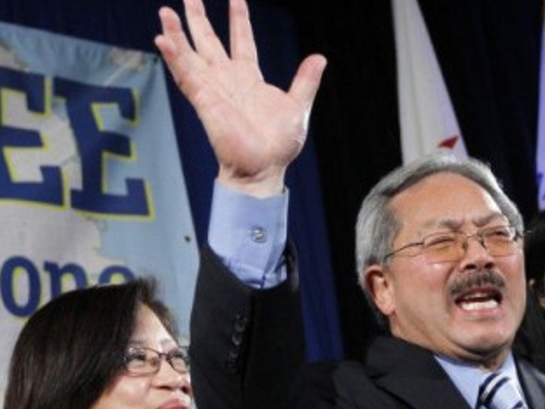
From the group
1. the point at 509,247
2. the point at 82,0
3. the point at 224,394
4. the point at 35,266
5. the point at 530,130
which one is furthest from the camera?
the point at 530,130

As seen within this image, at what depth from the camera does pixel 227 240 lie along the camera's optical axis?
1.30 m

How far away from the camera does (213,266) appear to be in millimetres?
1294

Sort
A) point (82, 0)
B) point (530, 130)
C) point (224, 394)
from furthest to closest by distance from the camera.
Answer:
point (530, 130) → point (82, 0) → point (224, 394)

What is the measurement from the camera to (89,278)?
309cm

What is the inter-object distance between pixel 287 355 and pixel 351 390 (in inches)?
9.8

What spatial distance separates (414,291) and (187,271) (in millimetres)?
1657

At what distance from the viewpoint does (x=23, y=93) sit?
10.5 ft

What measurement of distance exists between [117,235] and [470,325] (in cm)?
172

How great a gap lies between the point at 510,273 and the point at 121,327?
0.65 meters

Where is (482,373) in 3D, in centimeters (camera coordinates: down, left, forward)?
(22, -27, 159)

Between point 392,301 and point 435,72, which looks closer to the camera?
point 392,301

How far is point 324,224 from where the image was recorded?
368cm

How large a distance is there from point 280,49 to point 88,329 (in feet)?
6.81

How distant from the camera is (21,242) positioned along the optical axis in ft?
9.91

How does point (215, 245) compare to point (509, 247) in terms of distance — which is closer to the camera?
point (215, 245)

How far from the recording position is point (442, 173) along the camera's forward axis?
1723 mm

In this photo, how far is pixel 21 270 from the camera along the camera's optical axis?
299 cm

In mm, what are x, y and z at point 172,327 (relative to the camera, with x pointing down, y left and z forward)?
(200, 162, 2049)

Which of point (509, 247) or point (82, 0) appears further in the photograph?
point (82, 0)

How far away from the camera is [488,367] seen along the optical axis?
160 centimetres

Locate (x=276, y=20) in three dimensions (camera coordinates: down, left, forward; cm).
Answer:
(-57, -2, 395)

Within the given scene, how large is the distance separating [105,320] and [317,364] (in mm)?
484
